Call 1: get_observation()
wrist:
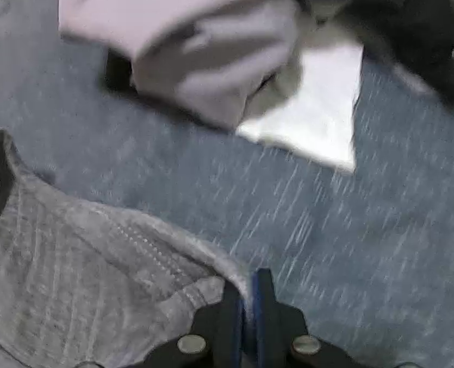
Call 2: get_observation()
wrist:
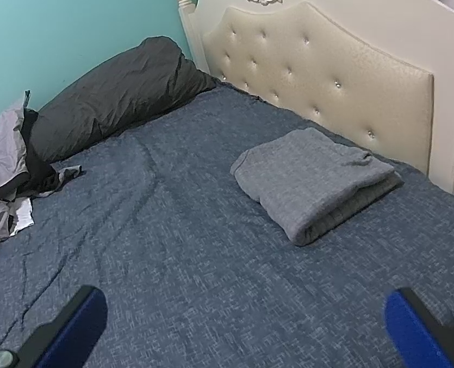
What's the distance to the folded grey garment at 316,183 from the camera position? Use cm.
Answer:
55.9 cm
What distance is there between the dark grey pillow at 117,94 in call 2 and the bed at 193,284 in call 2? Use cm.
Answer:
86.6 cm
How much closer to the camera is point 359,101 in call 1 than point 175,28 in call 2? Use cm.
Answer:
112.7 cm
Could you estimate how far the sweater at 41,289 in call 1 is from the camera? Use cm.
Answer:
16.6 cm
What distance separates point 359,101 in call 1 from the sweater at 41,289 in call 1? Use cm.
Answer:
28.6 cm
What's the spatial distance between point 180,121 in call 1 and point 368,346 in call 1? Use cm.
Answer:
20.5 cm
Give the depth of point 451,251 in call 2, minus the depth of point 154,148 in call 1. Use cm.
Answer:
17.0 cm
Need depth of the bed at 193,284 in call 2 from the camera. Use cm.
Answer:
54.7 cm
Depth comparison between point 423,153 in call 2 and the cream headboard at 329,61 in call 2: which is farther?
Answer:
The cream headboard at 329,61 in call 2
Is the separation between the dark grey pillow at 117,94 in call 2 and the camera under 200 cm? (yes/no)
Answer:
Yes
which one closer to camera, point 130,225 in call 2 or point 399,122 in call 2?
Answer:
Point 399,122 in call 2
